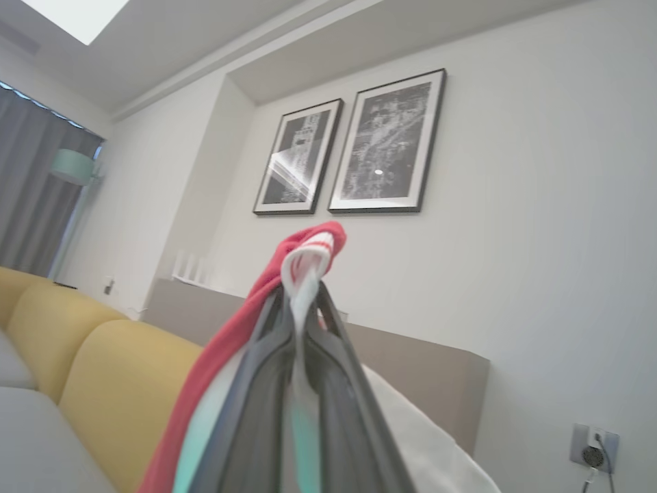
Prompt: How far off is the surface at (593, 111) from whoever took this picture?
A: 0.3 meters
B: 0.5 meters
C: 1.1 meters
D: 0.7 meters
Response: C

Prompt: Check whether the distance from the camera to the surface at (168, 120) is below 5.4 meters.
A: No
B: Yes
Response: B

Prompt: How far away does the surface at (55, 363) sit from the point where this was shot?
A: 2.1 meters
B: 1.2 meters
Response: B

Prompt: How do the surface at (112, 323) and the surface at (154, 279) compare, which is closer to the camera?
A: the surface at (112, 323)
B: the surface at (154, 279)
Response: A

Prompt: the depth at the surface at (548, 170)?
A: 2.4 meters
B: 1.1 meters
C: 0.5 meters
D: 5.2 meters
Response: B

